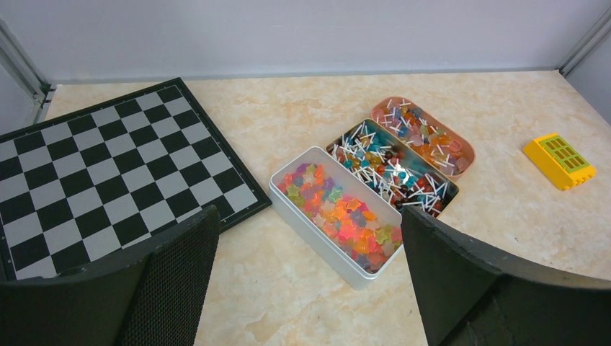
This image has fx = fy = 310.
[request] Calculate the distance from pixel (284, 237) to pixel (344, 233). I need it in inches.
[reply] approx. 3.4 inches
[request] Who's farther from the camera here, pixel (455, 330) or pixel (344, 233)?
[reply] pixel (344, 233)
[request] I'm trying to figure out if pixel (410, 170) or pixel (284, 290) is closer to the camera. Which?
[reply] pixel (284, 290)
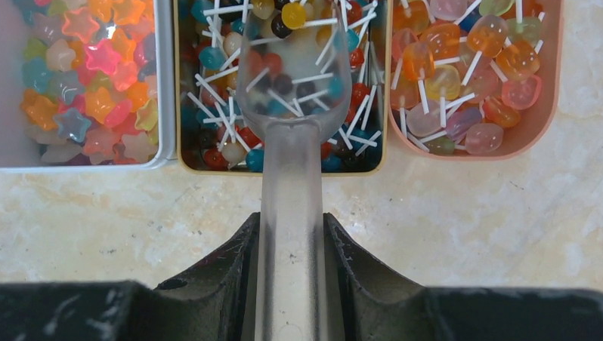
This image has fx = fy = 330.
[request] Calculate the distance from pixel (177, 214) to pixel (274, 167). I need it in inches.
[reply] approx. 4.8 inches
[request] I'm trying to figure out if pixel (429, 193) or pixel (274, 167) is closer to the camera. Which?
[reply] pixel (274, 167)
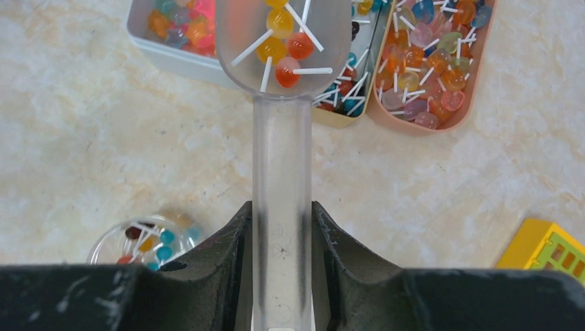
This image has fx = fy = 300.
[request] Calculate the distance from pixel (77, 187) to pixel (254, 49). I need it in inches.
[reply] approx. 10.4 inches
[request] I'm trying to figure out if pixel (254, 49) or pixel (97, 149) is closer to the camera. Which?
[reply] pixel (254, 49)
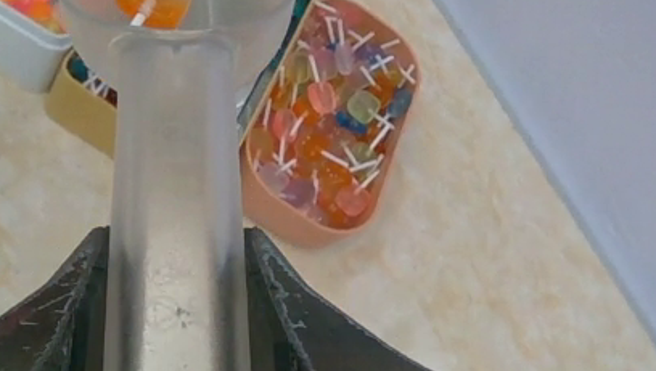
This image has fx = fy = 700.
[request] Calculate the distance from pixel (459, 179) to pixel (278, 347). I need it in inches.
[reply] approx. 20.1 inches
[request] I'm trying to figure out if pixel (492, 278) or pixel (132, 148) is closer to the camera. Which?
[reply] pixel (132, 148)
